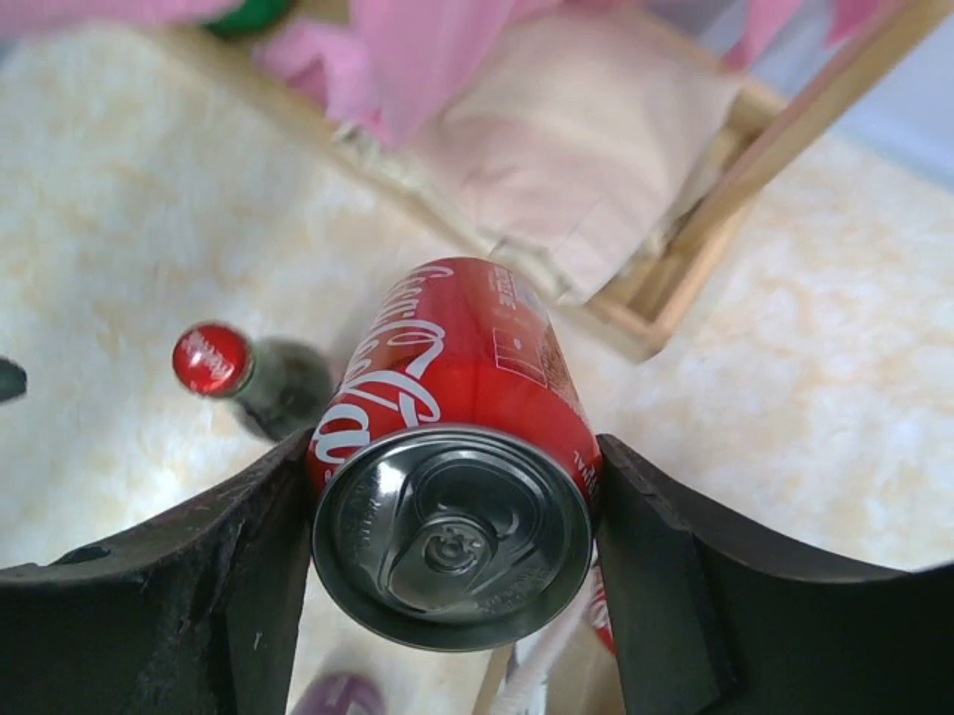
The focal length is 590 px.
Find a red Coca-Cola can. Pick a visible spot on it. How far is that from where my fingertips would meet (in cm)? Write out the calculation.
Where the fingertips would meet: at (462, 441), depth ≈ 14.9 cm
Red Coca-Cola can: at (455, 462), depth ≈ 10.5 cm
Forward = object depth - fingertip depth = 10.5 - 14.9 = -4.4 cm
Right of the fingertips ≈ 0.0 cm
Down from the fingertips ≈ -0.2 cm
Distance = √(forward² + right² + down²) = √((-4.4)² + 0.0² + (-0.2)²) = 4.4 cm
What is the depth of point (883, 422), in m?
0.470
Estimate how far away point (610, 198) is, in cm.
40.3
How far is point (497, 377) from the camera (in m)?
0.111
